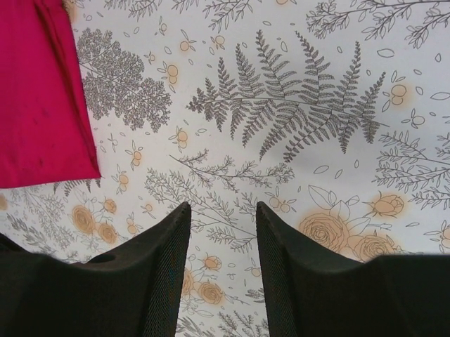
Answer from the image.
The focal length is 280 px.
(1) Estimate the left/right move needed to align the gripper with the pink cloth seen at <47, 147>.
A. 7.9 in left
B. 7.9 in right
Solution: A
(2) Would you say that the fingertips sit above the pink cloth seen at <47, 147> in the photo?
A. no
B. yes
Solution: A
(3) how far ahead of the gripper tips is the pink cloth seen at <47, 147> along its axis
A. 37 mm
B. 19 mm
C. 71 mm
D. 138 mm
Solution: D
